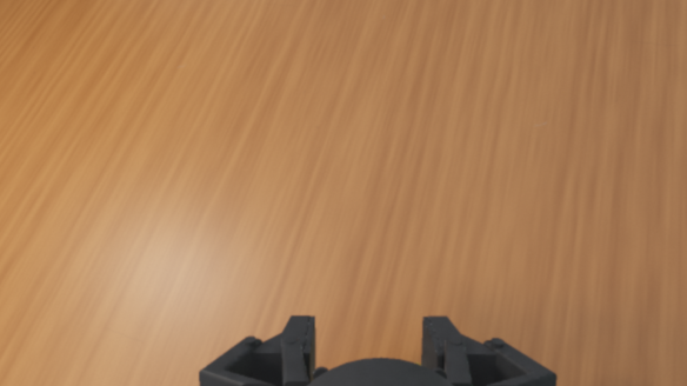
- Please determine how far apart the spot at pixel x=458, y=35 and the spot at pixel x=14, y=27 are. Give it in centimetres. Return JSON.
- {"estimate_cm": 46.4}
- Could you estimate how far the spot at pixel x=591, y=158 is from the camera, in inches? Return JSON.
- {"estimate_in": 10.7}
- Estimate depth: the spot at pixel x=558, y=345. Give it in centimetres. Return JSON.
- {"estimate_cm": 23.3}
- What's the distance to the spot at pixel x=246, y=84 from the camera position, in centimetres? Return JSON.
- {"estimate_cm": 34.3}
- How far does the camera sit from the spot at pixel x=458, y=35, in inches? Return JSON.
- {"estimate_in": 12.9}
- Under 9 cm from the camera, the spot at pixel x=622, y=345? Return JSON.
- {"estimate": false}
